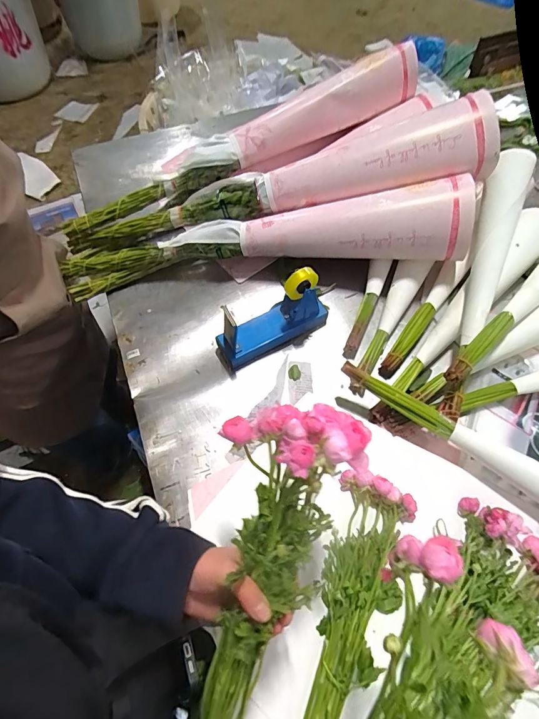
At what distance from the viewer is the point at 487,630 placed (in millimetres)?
243

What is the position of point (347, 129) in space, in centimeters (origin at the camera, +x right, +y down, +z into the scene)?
(16.7, -49.4, 80.6)

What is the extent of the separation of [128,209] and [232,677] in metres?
0.770

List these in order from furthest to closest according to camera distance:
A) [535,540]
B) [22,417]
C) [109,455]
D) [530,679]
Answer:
1. [109,455]
2. [22,417]
3. [535,540]
4. [530,679]

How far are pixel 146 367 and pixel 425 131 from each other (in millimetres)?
650

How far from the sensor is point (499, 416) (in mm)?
614

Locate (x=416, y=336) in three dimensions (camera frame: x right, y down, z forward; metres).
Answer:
(0.269, -0.043, 0.685)

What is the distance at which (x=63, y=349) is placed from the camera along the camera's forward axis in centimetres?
77.6

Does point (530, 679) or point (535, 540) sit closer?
point (530, 679)

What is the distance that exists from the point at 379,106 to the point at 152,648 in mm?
969

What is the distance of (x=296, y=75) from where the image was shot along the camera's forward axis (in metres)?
1.542

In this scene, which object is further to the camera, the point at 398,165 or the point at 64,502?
the point at 398,165

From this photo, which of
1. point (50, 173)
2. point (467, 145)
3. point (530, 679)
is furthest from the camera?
point (50, 173)

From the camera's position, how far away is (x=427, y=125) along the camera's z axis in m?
0.661

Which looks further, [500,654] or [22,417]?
[22,417]

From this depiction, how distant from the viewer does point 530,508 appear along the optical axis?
545 millimetres

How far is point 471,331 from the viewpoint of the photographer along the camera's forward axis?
2.033 ft

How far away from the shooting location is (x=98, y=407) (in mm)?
1017

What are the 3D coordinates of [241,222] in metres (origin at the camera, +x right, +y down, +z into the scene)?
(-0.054, -0.259, 0.710)

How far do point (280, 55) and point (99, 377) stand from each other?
1.459 m

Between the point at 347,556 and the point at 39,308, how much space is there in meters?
0.633

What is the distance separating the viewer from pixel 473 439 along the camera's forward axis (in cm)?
55.1

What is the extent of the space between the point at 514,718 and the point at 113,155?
1.285 metres
